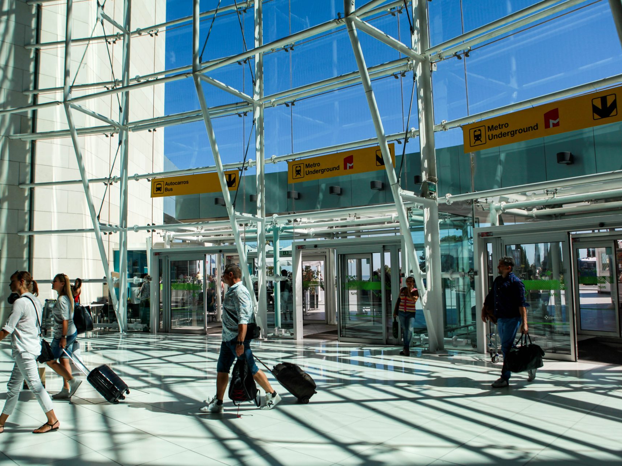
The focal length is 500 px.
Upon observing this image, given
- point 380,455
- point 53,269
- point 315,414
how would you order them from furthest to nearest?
point 53,269 > point 315,414 > point 380,455

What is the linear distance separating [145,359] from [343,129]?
6.88 meters

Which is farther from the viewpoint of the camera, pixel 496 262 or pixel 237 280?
pixel 496 262

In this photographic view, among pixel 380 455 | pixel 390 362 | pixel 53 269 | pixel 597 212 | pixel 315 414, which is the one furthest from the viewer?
pixel 53 269

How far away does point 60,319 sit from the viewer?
564 centimetres

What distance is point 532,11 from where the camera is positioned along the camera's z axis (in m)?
6.81

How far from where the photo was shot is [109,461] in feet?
12.1

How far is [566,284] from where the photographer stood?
7739 millimetres

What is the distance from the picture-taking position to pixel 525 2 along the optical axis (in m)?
9.26

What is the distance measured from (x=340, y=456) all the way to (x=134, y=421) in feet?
7.11

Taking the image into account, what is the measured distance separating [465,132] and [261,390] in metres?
6.36

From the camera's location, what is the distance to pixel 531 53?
944 centimetres

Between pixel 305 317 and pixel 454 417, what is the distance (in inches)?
480

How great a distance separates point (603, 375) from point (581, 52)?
5554 millimetres

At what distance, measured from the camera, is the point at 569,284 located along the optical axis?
7.70 meters

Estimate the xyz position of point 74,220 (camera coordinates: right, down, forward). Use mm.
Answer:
(-7181, -381, 15108)

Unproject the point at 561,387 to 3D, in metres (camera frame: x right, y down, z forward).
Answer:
(2.95, 1.82, 5.98)

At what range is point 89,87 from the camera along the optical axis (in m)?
14.9

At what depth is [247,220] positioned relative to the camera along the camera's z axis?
1123 centimetres

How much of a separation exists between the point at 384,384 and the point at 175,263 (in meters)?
8.37

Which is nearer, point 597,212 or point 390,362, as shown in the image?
point 390,362

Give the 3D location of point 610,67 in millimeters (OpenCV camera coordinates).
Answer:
(5031, -2774, 8529)

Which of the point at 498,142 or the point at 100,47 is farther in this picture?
the point at 100,47
